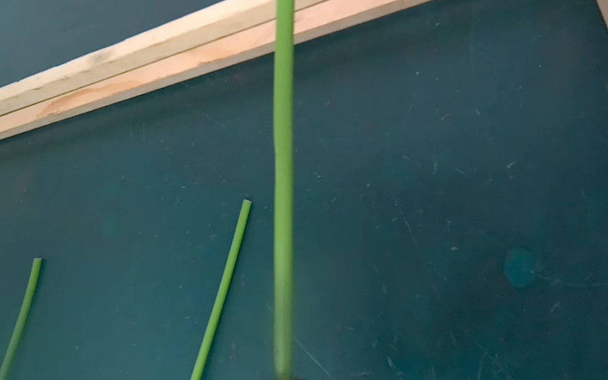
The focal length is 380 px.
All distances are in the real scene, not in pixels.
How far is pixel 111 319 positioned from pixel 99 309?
1.2 centimetres

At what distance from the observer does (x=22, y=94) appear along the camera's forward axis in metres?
0.269

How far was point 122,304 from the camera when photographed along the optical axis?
22.8cm

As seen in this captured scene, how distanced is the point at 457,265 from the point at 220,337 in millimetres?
124

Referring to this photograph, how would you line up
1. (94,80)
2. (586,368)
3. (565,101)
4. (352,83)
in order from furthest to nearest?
(94,80) → (352,83) → (565,101) → (586,368)

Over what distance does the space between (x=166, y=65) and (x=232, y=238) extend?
0.126 meters

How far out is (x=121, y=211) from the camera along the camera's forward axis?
0.823 feet

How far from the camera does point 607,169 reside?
170 mm

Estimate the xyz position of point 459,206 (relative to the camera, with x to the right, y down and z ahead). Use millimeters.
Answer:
(72, 8, 184)

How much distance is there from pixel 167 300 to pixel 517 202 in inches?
7.47

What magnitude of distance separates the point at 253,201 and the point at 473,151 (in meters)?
0.117

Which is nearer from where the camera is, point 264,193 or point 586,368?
point 586,368

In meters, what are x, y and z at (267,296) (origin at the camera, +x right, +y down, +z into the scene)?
(-0.020, 0.053, 0.200)

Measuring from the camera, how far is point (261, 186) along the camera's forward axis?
22.1cm

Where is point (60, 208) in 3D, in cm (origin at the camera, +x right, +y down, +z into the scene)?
(-18.5, 1.3, 27.2)

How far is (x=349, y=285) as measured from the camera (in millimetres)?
188

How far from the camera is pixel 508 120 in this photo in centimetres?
19.0

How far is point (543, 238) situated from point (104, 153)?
0.277 metres

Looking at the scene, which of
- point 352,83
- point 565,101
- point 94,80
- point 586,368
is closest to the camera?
point 586,368

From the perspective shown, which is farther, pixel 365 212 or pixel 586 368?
pixel 365 212

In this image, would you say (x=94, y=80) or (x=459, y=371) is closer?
(x=459, y=371)

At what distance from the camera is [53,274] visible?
0.253 metres

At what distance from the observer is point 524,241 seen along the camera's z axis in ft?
0.562
